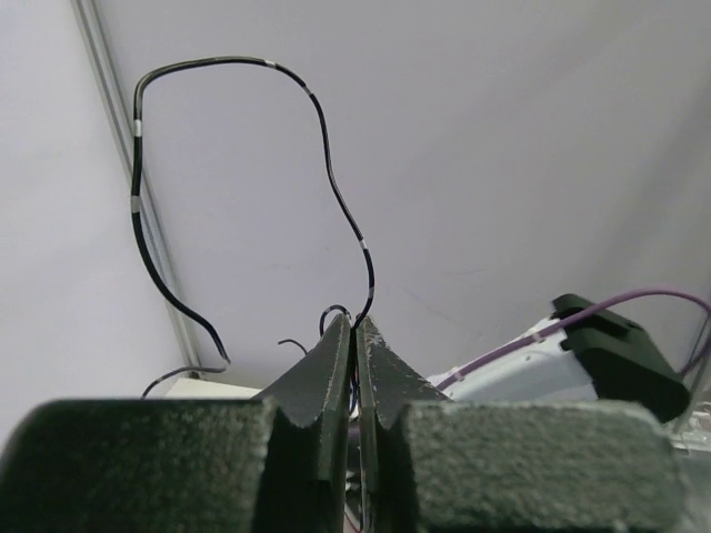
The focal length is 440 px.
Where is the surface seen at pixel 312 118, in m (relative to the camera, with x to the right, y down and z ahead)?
(-0.074, -0.252, 0.707)

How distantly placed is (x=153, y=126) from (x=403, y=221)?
0.48 metres

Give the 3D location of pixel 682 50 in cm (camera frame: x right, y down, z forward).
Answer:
(41.0, -28.2, 54.6)

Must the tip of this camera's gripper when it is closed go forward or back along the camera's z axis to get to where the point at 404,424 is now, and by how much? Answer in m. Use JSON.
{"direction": "back", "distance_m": 0.116}

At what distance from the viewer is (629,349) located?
0.40 m

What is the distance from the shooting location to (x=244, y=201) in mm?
814

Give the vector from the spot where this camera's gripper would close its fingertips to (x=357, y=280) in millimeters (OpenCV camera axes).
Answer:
(-1, -4, 689)

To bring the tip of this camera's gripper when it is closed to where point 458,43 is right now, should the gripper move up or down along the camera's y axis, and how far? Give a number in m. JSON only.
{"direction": "up", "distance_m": 0.338}

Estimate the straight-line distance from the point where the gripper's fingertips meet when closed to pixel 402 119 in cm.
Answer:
58.6

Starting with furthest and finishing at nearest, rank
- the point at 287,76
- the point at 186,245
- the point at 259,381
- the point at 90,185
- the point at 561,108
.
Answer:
the point at 259,381, the point at 186,245, the point at 90,185, the point at 287,76, the point at 561,108

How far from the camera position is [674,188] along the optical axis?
0.62 metres

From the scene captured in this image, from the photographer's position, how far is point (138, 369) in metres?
0.89

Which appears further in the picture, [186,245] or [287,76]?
[186,245]

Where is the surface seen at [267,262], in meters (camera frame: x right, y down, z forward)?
(-0.182, -0.021, 0.870)

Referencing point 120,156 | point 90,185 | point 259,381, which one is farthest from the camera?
point 259,381

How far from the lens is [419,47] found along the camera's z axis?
619 mm

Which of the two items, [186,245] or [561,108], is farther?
[186,245]

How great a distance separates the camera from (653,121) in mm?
591

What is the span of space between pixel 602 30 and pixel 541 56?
75mm

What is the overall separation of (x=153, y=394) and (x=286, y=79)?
27.72 inches

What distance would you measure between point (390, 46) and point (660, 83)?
36.5cm

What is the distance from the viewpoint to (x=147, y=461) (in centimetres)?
3.1

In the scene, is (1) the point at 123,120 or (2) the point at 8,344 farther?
(1) the point at 123,120

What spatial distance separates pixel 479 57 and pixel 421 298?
414 millimetres

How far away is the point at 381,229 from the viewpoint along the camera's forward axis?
0.77 meters

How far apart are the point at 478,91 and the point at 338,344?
2.016ft

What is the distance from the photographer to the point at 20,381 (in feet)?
2.12
